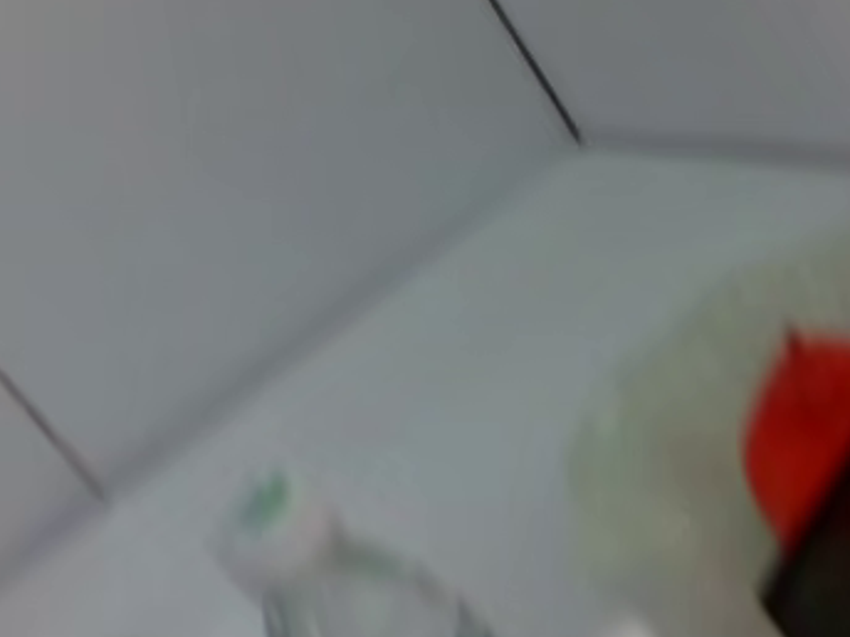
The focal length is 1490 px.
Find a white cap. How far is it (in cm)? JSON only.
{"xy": [280, 532], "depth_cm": 39.4}
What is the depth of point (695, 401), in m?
0.604
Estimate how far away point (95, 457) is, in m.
0.959
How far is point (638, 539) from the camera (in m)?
0.526
